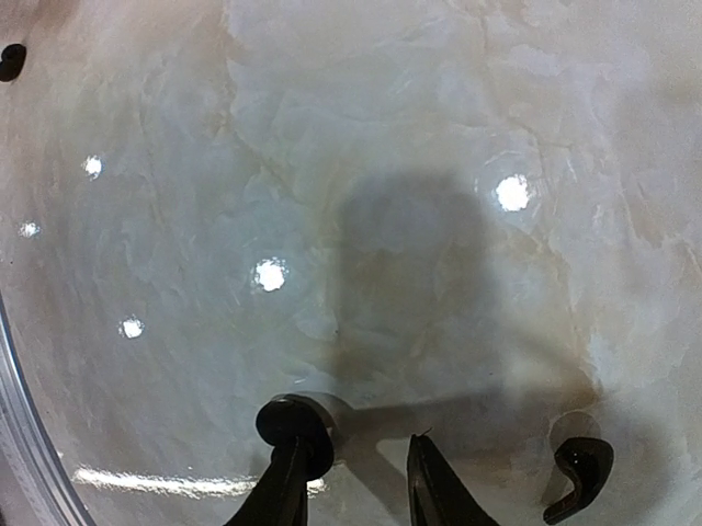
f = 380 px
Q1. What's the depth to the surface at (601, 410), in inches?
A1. 3 in

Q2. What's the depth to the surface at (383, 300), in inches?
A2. 4 in

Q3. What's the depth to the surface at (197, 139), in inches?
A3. 4 in

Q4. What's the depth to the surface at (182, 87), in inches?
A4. 4 in

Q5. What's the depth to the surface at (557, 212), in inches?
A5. 3 in

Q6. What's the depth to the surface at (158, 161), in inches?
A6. 4 in

